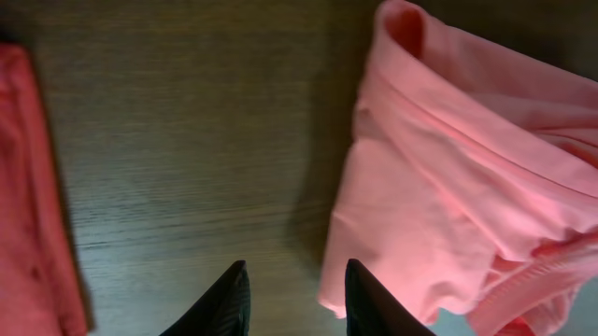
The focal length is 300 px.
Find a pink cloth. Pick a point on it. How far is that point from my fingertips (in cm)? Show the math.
Where the fingertips would meet: pixel (297, 275), depth ≈ 9.5 cm
Pink cloth: pixel (465, 213), depth ≈ 17.3 cm
Forward = object depth − fingertip depth = 17.3 − 9.5 = 7.8 cm
Right of the fingertips ≈ 9.6 cm
Down from the fingertips ≈ -0.8 cm
Straight-line distance = √(forward² + right² + down²) = √(7.8² + 9.6² + (-0.8)²) = 12.4 cm
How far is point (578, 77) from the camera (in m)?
0.186
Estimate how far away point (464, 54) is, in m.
0.174
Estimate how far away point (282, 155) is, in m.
0.198
